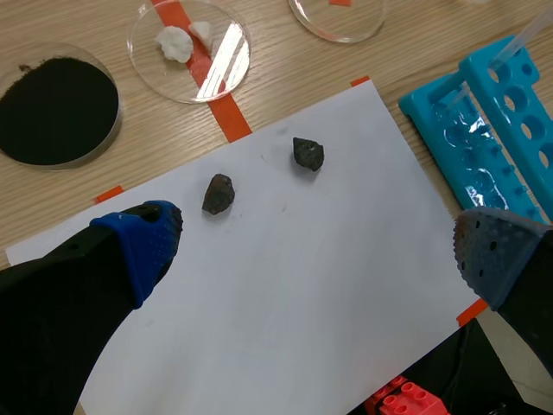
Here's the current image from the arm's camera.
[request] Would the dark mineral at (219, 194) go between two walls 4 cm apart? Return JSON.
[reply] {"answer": true}
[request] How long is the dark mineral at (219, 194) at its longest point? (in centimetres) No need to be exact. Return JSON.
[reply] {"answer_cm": 3}
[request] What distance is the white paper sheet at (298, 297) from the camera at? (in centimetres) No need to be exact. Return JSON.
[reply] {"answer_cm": 24}
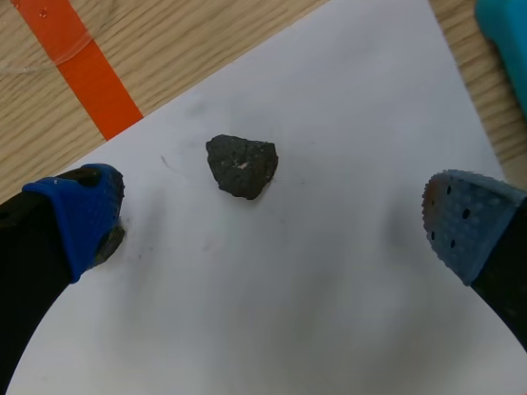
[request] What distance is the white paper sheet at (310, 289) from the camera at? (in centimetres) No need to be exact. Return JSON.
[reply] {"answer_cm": 17}
